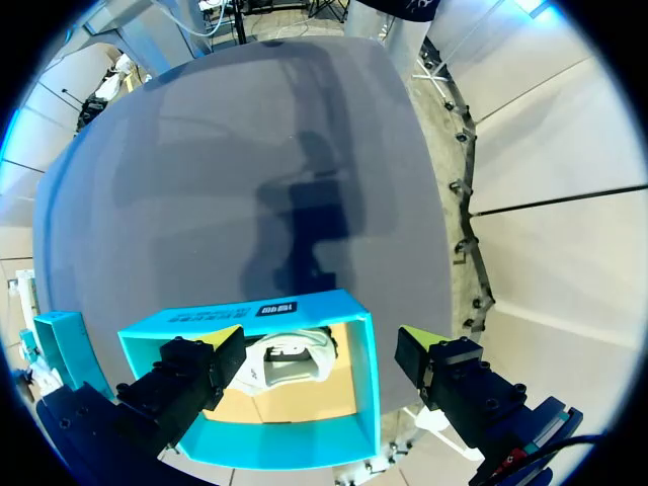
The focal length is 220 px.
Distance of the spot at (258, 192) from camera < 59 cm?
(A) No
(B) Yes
B
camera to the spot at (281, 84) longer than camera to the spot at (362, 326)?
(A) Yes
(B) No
A
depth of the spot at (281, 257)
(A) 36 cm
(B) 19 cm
A
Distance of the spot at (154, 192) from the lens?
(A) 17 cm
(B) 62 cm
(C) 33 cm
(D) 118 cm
C
